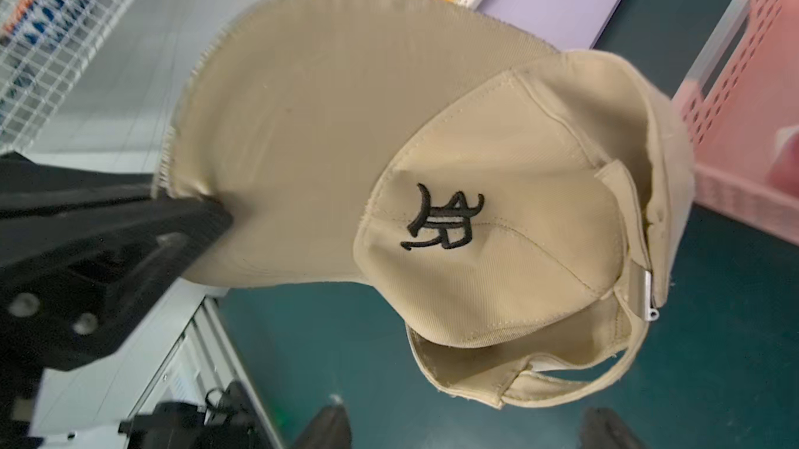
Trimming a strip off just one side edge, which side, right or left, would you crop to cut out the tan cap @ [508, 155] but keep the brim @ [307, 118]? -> Right.
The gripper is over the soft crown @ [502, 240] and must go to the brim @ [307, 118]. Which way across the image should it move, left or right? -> Left.
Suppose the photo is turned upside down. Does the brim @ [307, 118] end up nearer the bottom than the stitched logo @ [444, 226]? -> Yes.
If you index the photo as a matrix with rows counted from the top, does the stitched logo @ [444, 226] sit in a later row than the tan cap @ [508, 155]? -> Yes.
